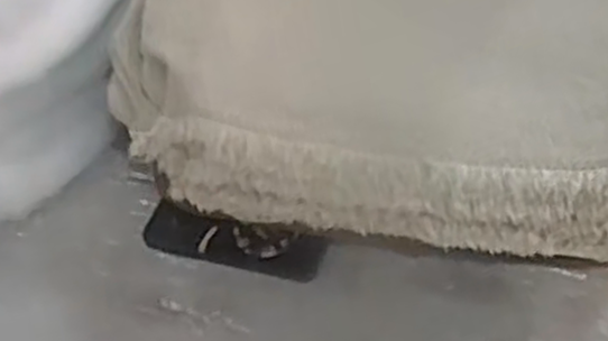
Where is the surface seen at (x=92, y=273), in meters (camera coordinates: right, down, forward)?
(-0.180, 0.088, 0.779)

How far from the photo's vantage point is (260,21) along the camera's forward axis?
0.72m

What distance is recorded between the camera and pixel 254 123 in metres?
0.69

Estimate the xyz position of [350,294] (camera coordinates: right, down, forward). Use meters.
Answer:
(0.039, 0.104, 0.736)

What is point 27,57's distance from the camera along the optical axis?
28.63 inches

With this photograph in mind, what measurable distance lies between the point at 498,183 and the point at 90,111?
16.46 inches

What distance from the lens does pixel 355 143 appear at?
26.45 inches

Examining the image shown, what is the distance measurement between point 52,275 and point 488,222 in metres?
0.38

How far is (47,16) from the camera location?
737 mm

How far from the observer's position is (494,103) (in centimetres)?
67.4

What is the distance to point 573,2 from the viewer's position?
2.347ft

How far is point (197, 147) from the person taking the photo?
0.69 meters

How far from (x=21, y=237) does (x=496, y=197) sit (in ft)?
1.43

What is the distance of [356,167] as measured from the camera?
66.1 cm

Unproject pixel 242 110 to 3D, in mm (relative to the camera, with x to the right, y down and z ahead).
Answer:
(-47, -47, 693)

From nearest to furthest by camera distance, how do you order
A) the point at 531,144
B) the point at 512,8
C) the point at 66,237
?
the point at 531,144
the point at 512,8
the point at 66,237

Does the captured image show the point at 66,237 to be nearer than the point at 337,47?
No

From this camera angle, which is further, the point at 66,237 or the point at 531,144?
the point at 66,237

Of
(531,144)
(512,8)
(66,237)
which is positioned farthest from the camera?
(66,237)

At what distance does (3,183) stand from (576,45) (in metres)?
0.50

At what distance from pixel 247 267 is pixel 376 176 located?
0.18m

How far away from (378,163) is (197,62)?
0.17 metres

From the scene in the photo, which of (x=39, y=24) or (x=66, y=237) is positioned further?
(x=66, y=237)
